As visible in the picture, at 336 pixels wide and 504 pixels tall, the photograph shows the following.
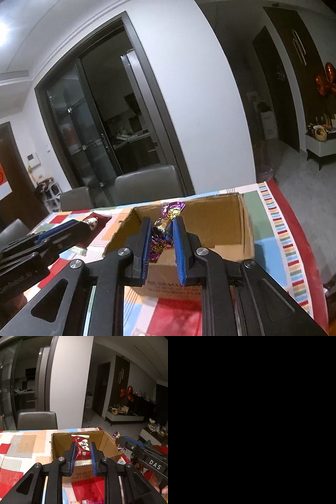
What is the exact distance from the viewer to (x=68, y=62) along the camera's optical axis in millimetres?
1283

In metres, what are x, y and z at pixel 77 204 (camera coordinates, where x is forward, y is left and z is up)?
(0.889, 0.581, -0.229)

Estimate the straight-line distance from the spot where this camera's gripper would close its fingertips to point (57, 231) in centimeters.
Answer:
11.3

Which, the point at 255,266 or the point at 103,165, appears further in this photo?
the point at 103,165

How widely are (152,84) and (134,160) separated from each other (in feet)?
8.98

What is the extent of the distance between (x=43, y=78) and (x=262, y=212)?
2.42 meters

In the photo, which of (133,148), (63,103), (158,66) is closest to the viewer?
(158,66)

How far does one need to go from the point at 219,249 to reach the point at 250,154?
112.9 cm

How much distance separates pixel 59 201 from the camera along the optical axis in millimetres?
1845

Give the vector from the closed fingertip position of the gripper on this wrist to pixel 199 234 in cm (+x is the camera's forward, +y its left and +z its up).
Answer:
(19.9, -7.3, -10.1)

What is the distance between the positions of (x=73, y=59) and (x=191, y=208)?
201.3cm

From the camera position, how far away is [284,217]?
1.073ft

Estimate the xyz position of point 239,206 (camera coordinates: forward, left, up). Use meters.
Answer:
(0.275, -0.136, -0.070)

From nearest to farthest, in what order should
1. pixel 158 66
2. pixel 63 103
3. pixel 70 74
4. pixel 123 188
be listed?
1. pixel 123 188
2. pixel 158 66
3. pixel 70 74
4. pixel 63 103

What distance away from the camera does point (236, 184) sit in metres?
1.37

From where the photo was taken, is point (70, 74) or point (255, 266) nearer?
point (255, 266)

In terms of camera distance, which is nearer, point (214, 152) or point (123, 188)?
point (123, 188)

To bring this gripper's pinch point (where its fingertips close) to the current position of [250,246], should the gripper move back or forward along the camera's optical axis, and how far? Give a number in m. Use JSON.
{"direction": "forward", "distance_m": 0.030}

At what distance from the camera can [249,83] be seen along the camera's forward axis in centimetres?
285.4

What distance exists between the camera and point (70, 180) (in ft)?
6.15

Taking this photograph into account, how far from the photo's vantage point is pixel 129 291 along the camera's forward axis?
0.928 feet

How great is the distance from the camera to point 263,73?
7.771 feet

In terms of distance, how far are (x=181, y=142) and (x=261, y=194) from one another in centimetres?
95.0

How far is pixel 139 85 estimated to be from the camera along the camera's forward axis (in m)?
1.43

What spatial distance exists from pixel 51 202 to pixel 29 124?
123.6cm

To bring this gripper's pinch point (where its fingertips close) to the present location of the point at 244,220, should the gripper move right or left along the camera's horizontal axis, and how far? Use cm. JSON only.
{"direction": "right", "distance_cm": 13.6}

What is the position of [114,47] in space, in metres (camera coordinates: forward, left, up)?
(2.063, 0.885, 2.125)
